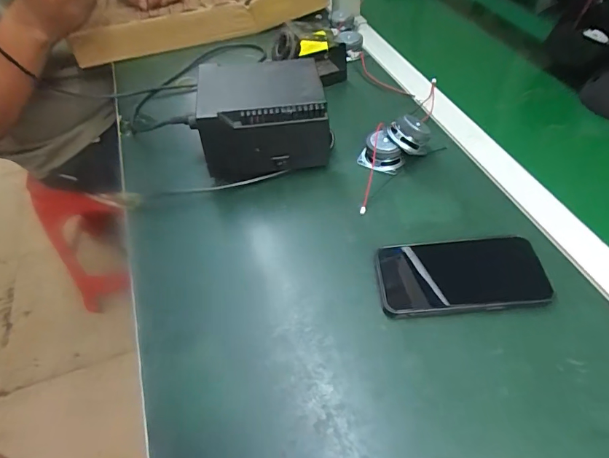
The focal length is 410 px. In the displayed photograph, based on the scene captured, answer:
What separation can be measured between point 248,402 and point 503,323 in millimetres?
221

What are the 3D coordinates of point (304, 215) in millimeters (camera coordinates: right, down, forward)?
(0, -15, 465)

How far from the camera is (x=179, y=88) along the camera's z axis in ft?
2.067

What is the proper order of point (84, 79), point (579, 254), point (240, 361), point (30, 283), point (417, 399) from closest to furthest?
1. point (417, 399)
2. point (240, 361)
3. point (579, 254)
4. point (84, 79)
5. point (30, 283)

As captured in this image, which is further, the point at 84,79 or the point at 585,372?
the point at 84,79

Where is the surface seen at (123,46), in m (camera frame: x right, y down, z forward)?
(-0.308, -0.310, 0.705)

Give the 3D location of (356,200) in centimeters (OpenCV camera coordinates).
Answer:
(5.6, -3.0, 44.9)

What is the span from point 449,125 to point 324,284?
28.1cm

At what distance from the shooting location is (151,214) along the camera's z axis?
46.5cm

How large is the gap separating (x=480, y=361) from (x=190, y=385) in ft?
0.771

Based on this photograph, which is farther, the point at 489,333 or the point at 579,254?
the point at 579,254

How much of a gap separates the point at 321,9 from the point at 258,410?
0.677 metres

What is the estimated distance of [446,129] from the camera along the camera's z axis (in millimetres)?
520

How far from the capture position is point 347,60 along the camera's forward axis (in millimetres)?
641

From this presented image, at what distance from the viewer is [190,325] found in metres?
0.378

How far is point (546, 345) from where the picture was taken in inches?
13.28

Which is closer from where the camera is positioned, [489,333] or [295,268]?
[489,333]

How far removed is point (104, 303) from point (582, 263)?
1214 millimetres

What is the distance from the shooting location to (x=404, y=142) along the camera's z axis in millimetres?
472

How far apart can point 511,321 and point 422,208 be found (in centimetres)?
14.2

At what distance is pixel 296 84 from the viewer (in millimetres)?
447

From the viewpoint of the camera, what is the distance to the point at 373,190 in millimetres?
458

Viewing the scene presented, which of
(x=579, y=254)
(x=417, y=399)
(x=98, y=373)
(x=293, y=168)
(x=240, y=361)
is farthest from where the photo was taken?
(x=98, y=373)
